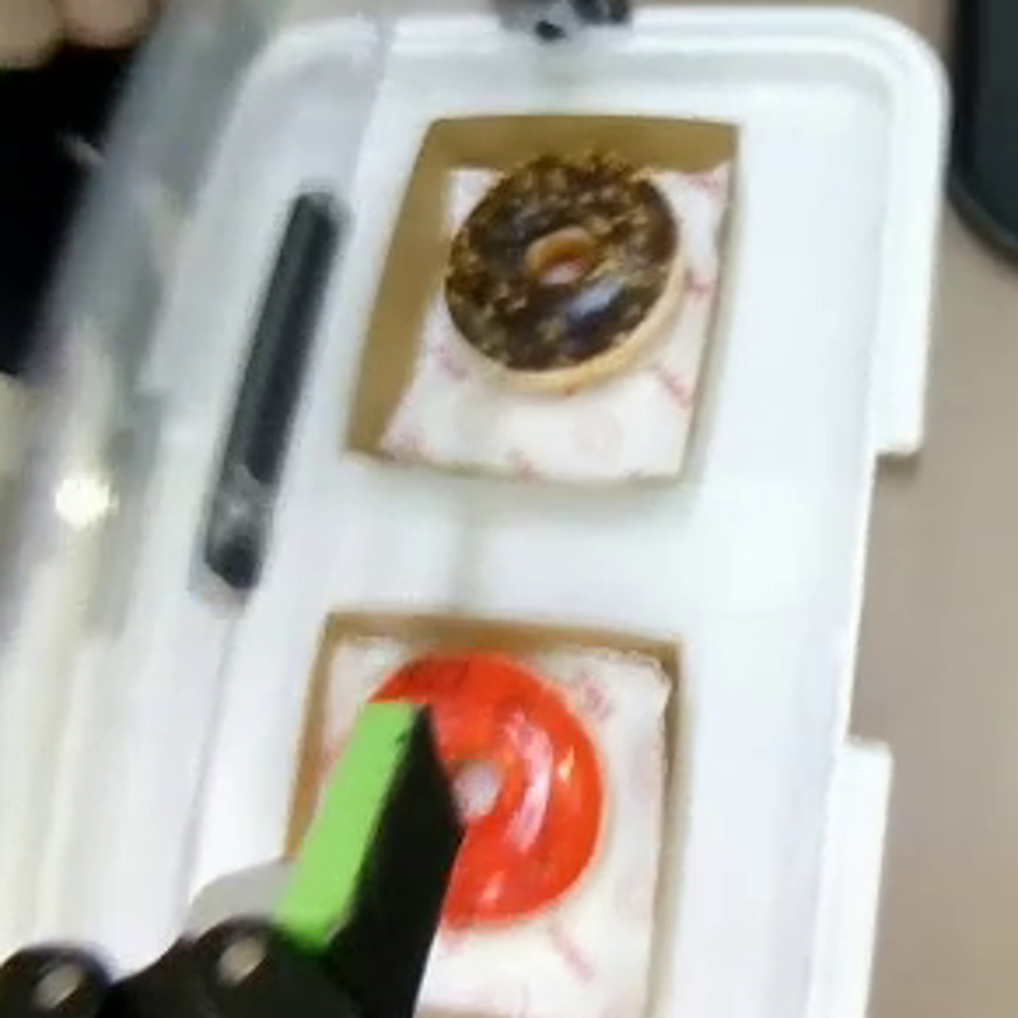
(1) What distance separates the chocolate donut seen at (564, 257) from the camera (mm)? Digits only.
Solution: 473
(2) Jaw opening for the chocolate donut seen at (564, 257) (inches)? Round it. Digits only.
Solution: 4
